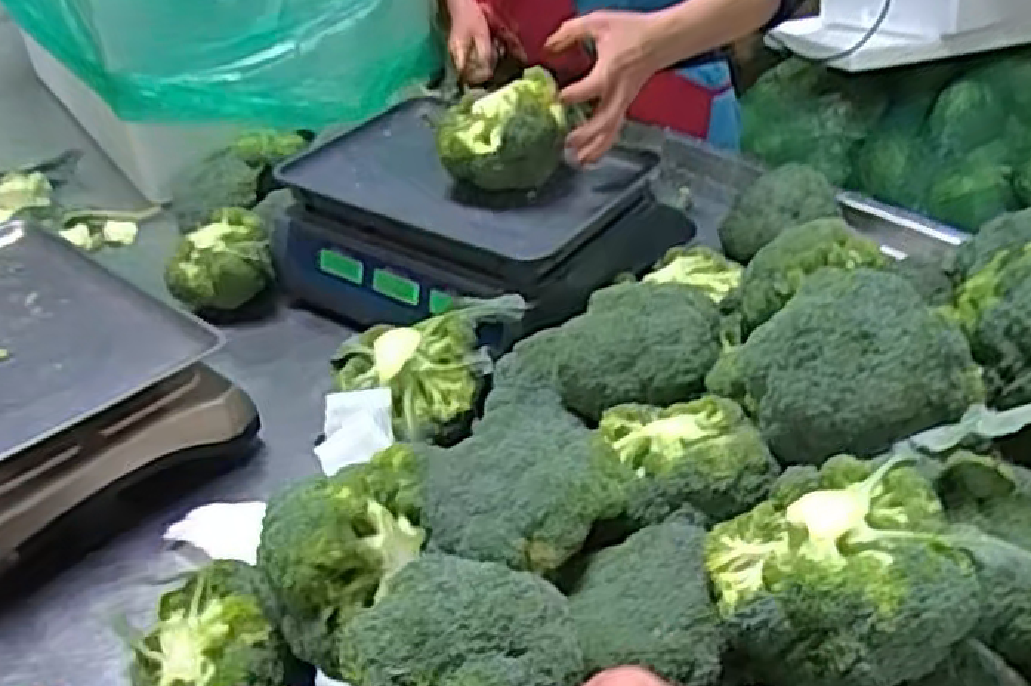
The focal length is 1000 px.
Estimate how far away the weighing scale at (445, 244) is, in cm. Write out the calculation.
Edge pixels: (278, 223), (695, 231)
Actual size ≈ 44.3 cm
Apparent size = √((695 - 278)² + (231 - 223)²) = 417 px
Distance from the camera = focal length × actual size / apparent size = 1000 × 44.3 / 417 = 106.2 cm
